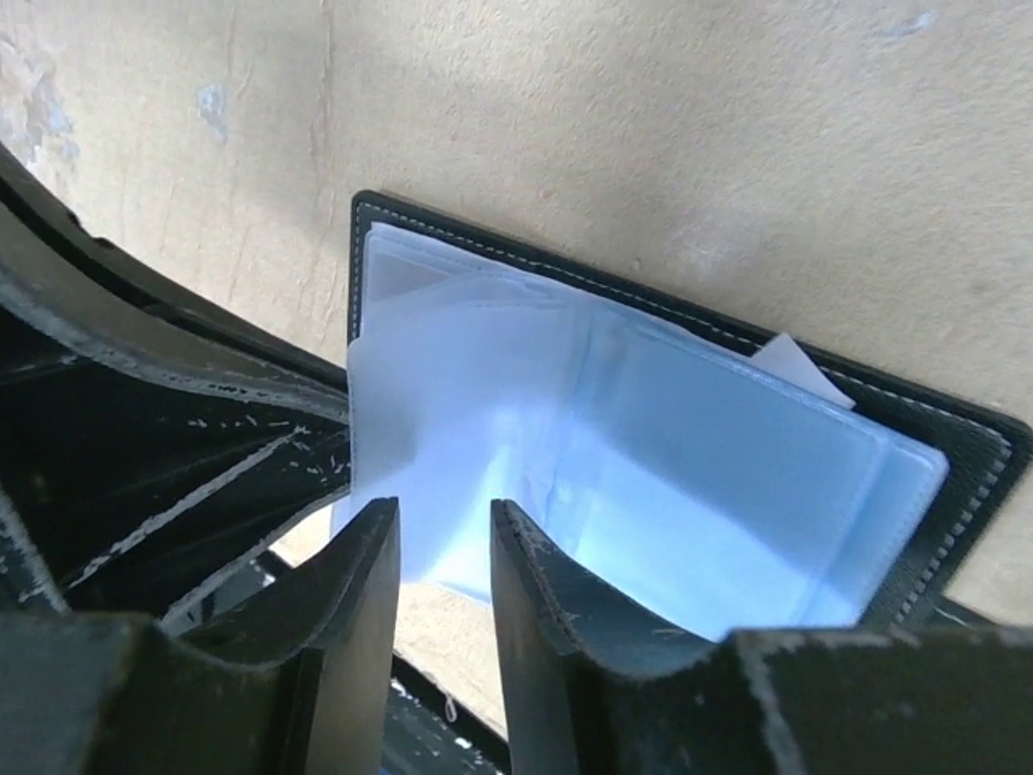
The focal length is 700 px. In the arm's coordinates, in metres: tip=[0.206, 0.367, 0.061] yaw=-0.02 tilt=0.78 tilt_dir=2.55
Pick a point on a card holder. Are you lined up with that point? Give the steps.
Card holder: pixel (986, 443)
Where the gripper would land, going straight down: (541, 453)
Offset right in the image ≈ 0.085 m
Offset up in the image ≈ 0.029 m
Image right, in the arm's axes = (cos(yaw), sin(yaw)) = (cos(-0.02), sin(-0.02)) = (1.000, -0.020)
Image up, in the arm's axes = (-sin(yaw), cos(yaw)) = (0.020, 1.000)
Move = offset right · image right + offset up · image up = 0.085 · (1.000, -0.020) + 0.029 · (0.020, 1.000) = (0.086, 0.027) m
New position = tip + move = (0.206, 0.367) + (0.086, 0.027) = (0.292, 0.394) m
Distance to move = √(0.086² + 0.027²) = 0.090 m
Lined up (within 0.02 m)? 0.090 ≥ 0.02, so no
